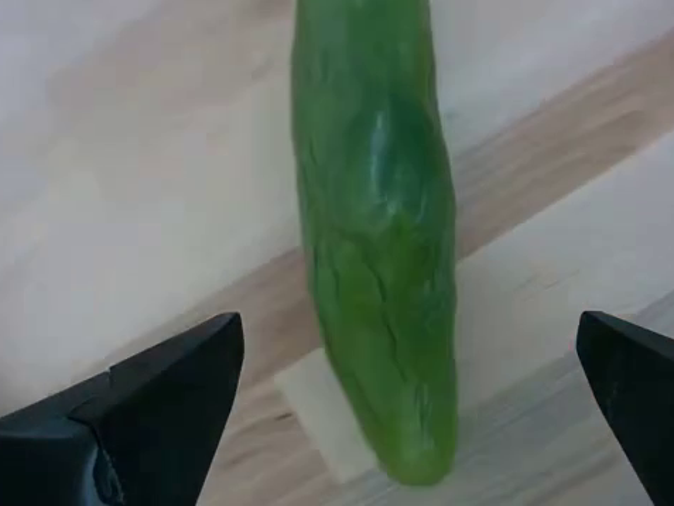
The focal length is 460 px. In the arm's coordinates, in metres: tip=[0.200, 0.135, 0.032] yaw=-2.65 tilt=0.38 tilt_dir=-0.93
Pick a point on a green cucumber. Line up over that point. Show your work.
Green cucumber: at (379, 252)
Where the gripper would land: (410, 329)
Error right in the picture ≈ -0.008 m
Error up in the picture ≈ 0.020 m
Picture right, in the arm's axes = (cos(yaw), sin(yaw)) = (cos(-2.65), sin(-2.65)) = (-0.882, -0.472)
Picture up, in the arm's axes = (-sin(yaw), cos(yaw)) = (0.472, -0.882)
Move = error right × picture right + error up × picture up = -0.008 × (-0.882, -0.472) + 0.020 × (0.472, -0.882) = (0.016, -0.014) m
Target = tip + move = (0.200, 0.135) + (0.016, -0.014) = (0.216, 0.121) m
Distance to move = √(0.016² + (-0.014)²) = 0.021 m
Lined up already (within 0.02 m)? 0.021 ≥ 0.02, so no
